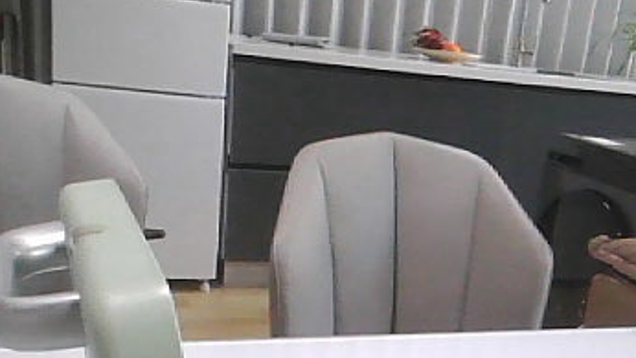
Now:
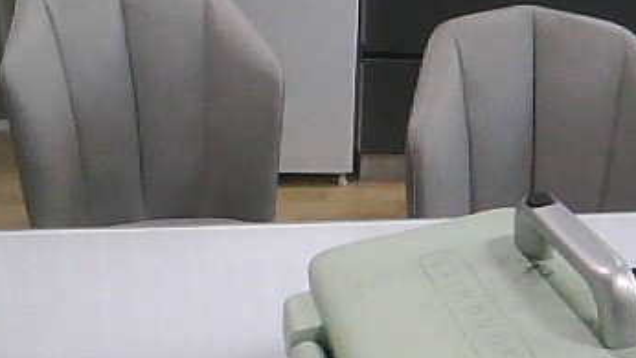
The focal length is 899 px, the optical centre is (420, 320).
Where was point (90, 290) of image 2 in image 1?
out of view
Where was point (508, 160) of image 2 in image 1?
[370, 277]
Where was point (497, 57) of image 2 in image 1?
[359, 180]
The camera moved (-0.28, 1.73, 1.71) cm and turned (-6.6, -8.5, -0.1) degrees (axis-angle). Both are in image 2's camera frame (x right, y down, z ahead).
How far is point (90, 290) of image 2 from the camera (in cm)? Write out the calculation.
Match in image 1: out of view, so can't triangulate
Depth by eye ≈ 76.5 cm
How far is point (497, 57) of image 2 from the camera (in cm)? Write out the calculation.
Match in image 1: (359, 180)
Lens distortion: small
With the camera's turn undone = (359, 180) rotated by (6.6, 8.5, 0.1) degrees = (493, 71)
Shift in y = 71 - 57 = 14 px
Pixels from centre = 71 - 320 = -249 px
Depth = (focal length × move down - pixels from centre × move ahead) / shift = (899 × 1.73 - (-249) × 1.71) / 14 = (1555.27 - (-425.79)) / 14 = 1981.06 / 14 = 141.5 cm
